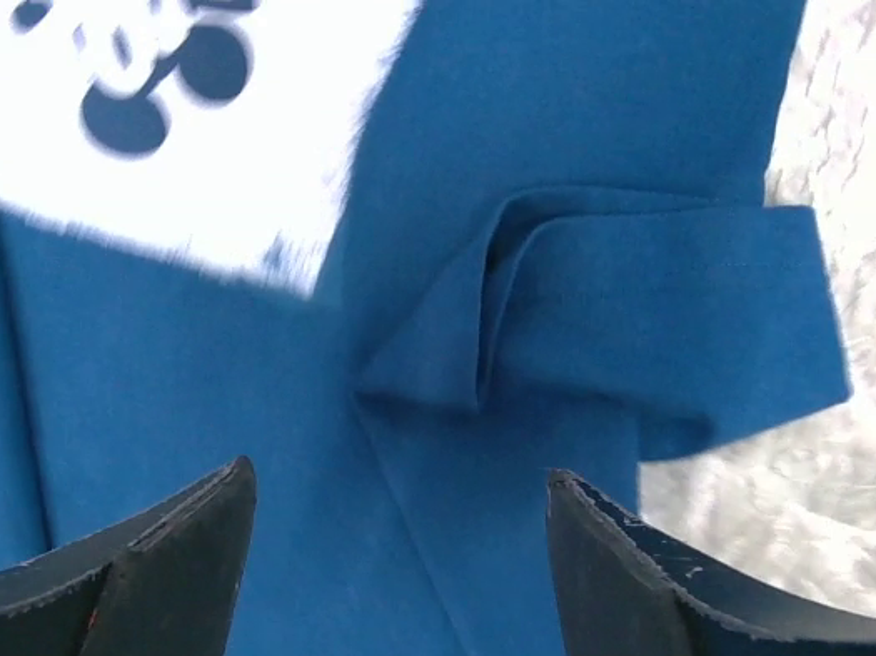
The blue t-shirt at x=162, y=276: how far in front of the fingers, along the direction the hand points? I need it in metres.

0.083 metres

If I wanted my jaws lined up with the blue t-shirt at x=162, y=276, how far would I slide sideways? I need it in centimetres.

left 8.0 centimetres

